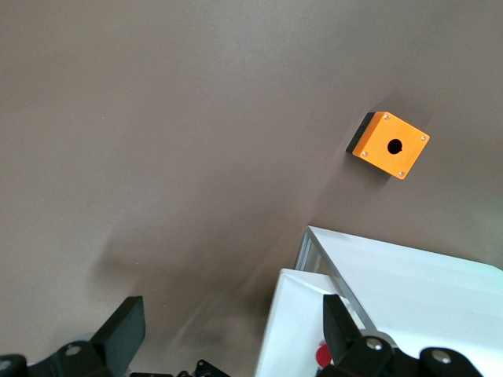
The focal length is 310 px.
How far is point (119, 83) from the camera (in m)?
0.456
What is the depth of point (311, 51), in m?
0.453
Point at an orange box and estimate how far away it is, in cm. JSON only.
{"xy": [385, 141], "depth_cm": 42.8}
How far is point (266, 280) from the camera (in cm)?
54.4
